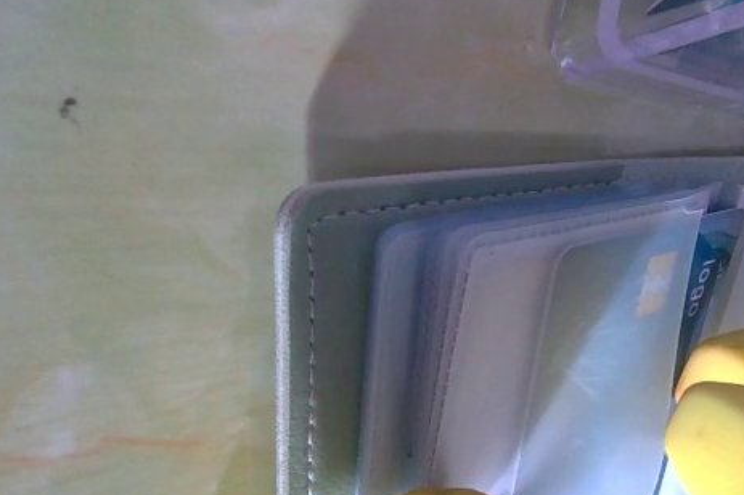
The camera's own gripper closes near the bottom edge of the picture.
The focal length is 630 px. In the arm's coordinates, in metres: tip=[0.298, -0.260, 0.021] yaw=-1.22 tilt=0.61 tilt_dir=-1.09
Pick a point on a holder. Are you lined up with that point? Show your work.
Holder: pixel (341, 367)
Where the gripper would land if lowered straight down: (441, 483)
Gap right in the picture ≈ -0.012 m
Gap up in the picture ≈ 0.022 m
Picture right, in the arm's axes = (cos(yaw), sin(yaw)) = (cos(-1.22), sin(-1.22)) = (0.344, -0.939)
Picture up, in the arm's axes = (-sin(yaw), cos(yaw)) = (0.939, 0.344)
Move = gap right · picture right + gap up · picture up = -0.012 · (0.344, -0.939) + 0.022 · (0.939, 0.344) = (0.017, 0.019) m
New position = tip + move = (0.298, -0.260) + (0.017, 0.019) = (0.315, -0.241) m
Length of the move = √(0.017² + 0.019²) = 0.025 m
Lined up (within 0.02 m)? 0.025 ≥ 0.02, so no
